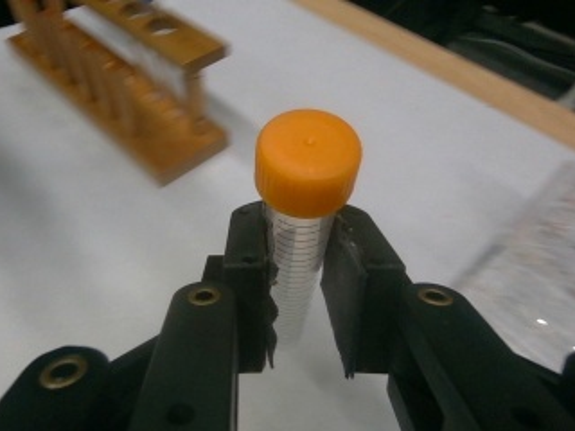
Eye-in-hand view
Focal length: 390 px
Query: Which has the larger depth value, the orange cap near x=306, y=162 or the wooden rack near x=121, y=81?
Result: The more distant is the wooden rack.
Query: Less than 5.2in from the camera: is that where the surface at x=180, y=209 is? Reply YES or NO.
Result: NO.
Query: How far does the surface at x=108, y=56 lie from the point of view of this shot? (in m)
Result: About 0.338m.
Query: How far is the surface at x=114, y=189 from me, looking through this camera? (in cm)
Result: Around 27.0cm.
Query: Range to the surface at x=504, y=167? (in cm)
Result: Looks like 32.8cm.
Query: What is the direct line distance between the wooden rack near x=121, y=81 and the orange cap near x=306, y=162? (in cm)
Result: That's roughly 23.2cm.
